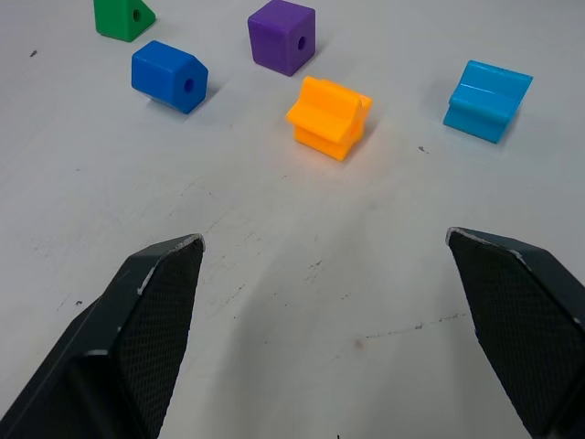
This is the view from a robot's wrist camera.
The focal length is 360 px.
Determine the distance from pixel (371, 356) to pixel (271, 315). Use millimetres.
39

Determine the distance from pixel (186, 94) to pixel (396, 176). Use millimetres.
118

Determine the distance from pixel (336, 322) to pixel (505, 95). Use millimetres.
133

